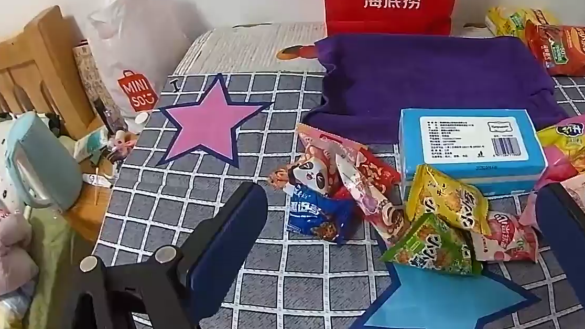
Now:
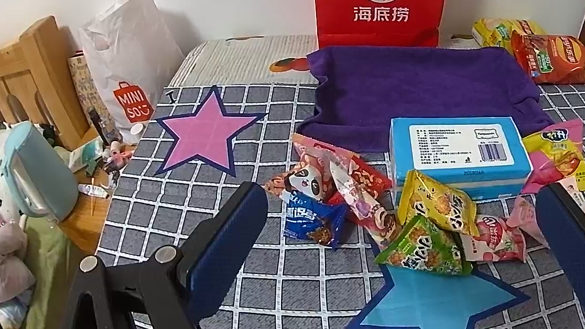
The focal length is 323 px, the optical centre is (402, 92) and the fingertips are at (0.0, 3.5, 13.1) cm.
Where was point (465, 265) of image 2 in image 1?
[475, 264]
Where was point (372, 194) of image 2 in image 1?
[380, 189]
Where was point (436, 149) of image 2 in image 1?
[448, 142]
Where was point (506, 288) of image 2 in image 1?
[516, 289]
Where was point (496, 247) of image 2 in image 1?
[507, 247]
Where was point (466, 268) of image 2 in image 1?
[476, 268]
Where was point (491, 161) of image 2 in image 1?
[505, 155]
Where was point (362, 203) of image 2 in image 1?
[369, 198]
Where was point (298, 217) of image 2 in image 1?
[302, 212]
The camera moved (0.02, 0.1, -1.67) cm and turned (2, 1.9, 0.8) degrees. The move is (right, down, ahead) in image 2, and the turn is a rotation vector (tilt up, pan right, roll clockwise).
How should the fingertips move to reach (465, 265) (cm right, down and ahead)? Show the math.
Same point in image 1: (475, 264)
Lens distortion: too large to triangulate
Depth ≈ 27.8 cm
Right of the camera ≈ 6.1 cm
Down from the camera ≈ 16.8 cm
Offset = (right, down, depth) - fingertips = (6.1, 16.8, 27.8) - (0.0, 3.5, 13.1) = (6.1, 13.3, 14.7) cm
Between the fingers? no
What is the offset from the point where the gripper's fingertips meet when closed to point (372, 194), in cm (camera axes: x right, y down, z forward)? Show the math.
Same point in image 1: (380, 189)
Lens distortion: small
Corrected for the turn = (380, 189) rotated by (-2, -1.9, -0.8) degrees = (370, 202)
Shift in y = 202 - 194 = 8 px, too small to triangulate
Depth ≈ 33.4 cm
Right of the camera ≈ -3.2 cm
Down from the camera ≈ 11.0 cm
Offset = (right, down, depth) - fingertips = (-3.2, 11.0, 33.4) - (0.0, 3.5, 13.1) = (-3.2, 7.5, 20.3) cm
Between the fingers? no
